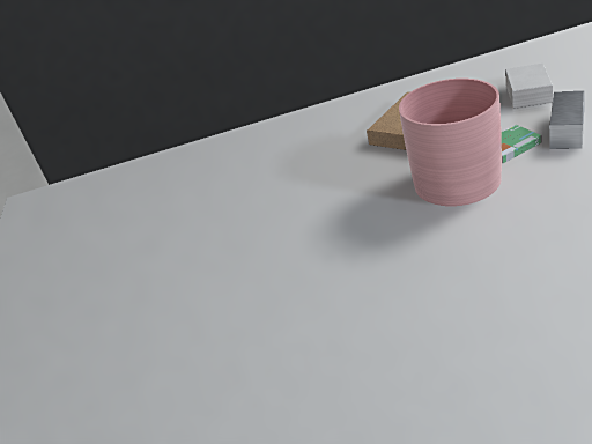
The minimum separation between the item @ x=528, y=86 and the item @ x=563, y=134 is 3 cm.
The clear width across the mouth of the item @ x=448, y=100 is 9 cm.
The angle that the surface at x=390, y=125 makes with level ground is 0°.
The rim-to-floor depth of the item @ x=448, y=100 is 9 cm.
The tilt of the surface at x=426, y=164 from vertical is 2°.
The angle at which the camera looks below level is 34°.
